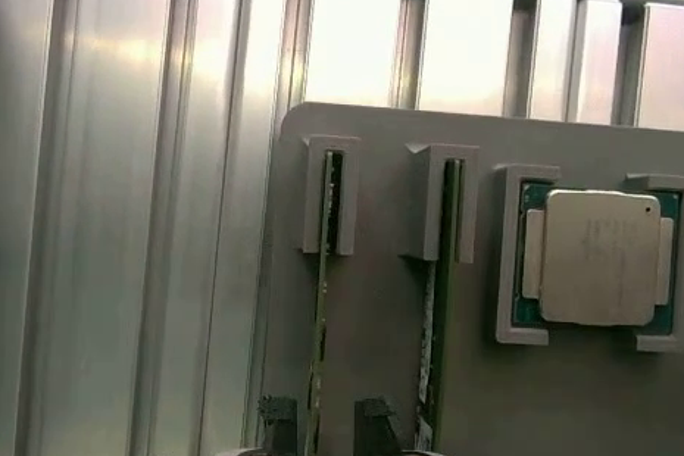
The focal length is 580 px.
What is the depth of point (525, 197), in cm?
18.7
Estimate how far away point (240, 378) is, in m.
0.20
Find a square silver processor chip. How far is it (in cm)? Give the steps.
Location: (602, 234)
Opposite edges: (597, 326), (604, 192)
Size in the image = √((604 − 597)² + (326 − 192)²) = 134 px
Real size ≈ 4.3 cm
Distance = focal length × real size / size in the image = 580 × 4.3 / 134 = 18.6 cm
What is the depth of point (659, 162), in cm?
20.0
